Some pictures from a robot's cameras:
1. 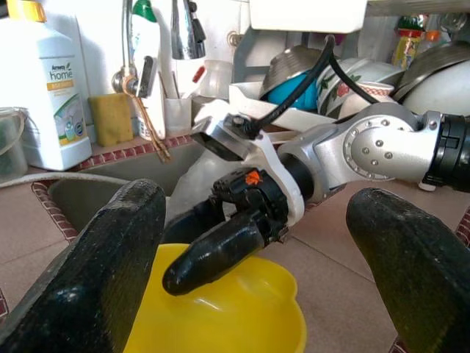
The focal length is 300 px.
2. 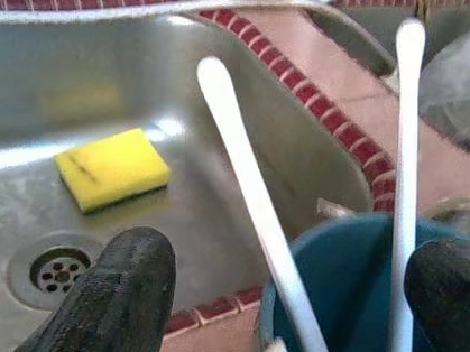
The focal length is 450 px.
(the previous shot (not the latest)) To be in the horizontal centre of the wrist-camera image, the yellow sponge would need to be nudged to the right.
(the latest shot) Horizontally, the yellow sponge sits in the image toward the left.
